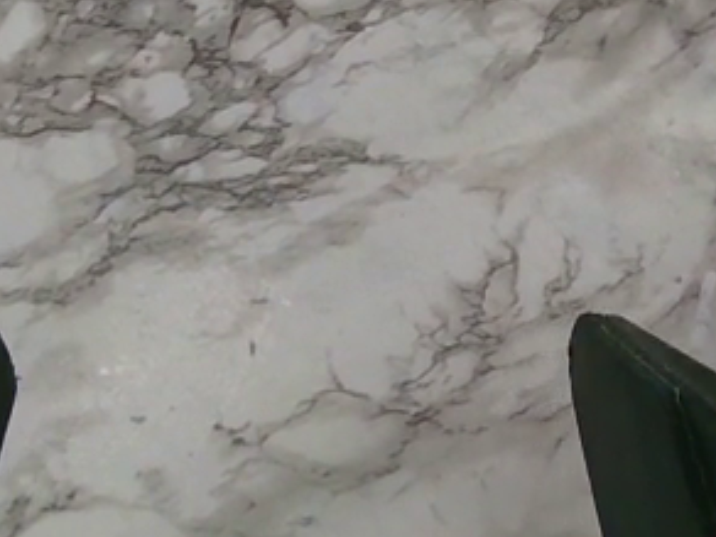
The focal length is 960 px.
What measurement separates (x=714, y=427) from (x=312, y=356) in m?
0.317

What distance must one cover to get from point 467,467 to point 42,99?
24.2 centimetres

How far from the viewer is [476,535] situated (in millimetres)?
406

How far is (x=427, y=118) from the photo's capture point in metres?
0.425

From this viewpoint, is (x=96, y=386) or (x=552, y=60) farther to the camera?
(x=552, y=60)

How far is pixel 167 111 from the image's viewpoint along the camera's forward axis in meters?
0.419

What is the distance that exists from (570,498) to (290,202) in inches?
6.79

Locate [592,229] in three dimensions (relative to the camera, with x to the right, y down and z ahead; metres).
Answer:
(0.102, -0.018, 0.424)

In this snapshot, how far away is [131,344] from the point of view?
406 mm

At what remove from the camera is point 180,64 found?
42.1 cm

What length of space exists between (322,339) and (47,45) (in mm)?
178

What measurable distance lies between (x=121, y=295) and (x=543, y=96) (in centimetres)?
20.5

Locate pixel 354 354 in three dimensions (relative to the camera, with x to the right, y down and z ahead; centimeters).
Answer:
(-0.2, 3.6, 41.1)

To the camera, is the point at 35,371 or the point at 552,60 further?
the point at 552,60

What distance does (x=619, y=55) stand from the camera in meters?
0.434

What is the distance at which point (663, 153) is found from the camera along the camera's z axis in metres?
0.430

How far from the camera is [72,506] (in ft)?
1.304

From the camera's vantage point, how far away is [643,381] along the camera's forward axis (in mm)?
119

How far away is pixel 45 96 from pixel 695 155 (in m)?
0.290

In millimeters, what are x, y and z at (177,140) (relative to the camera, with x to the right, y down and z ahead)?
(-79, -56, 417)
